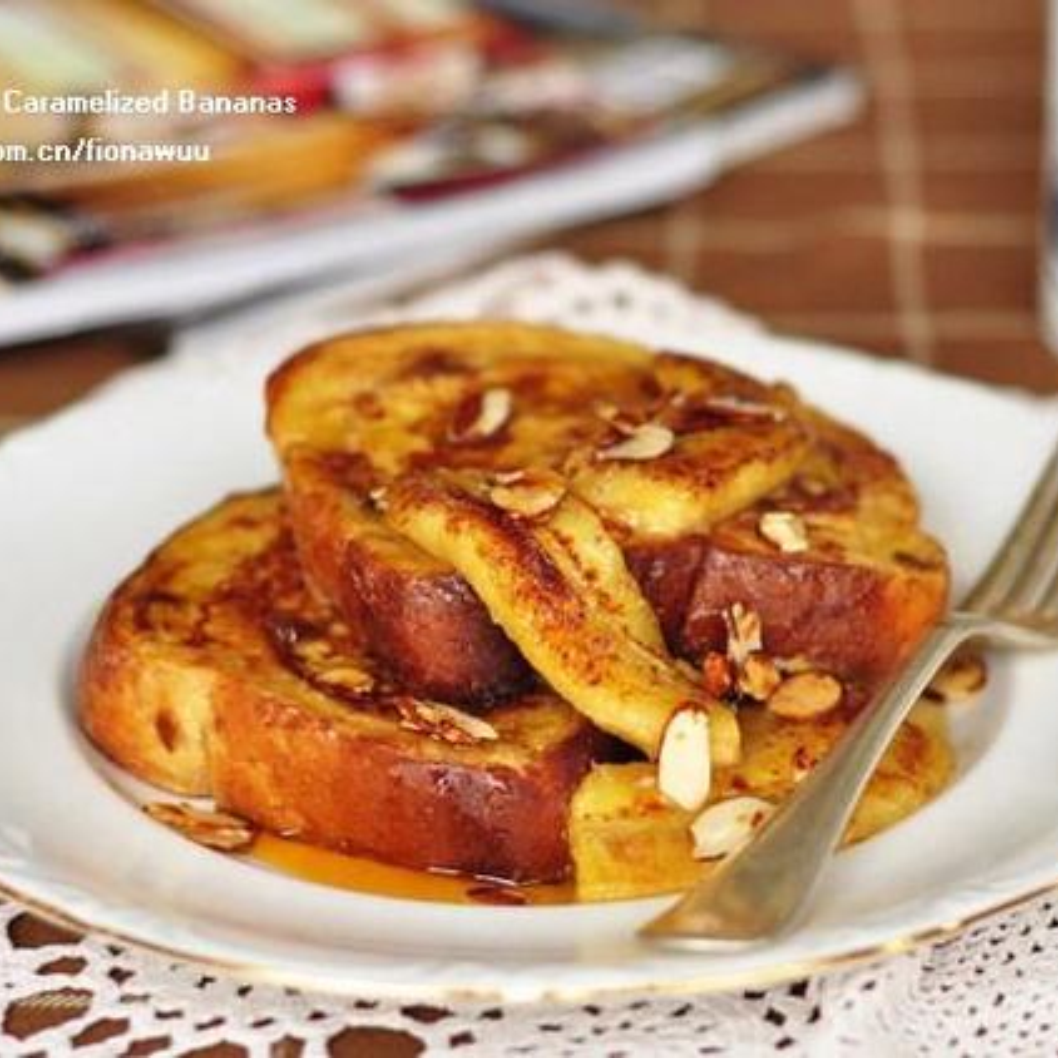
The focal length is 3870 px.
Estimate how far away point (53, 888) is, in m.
0.580
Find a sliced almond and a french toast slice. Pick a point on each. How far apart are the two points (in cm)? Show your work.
Sliced almond: pixel (685, 758), depth ≈ 60.2 cm
French toast slice: pixel (640, 500), depth ≈ 63.5 cm
Difference across the image ≈ 4.1 cm
Depth difference = 63.5 - 60.2 = 3.3 cm
Straight-line distance = √(difference across the image² + depth difference²) = √(4.1² + 3.3²) = 5.3 cm
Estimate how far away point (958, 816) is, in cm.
61.5
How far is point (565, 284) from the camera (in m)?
0.867
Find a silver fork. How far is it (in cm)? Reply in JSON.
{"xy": [996, 612], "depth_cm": 67.6}
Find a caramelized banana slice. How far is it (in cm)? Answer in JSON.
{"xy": [768, 770], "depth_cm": 61.6}
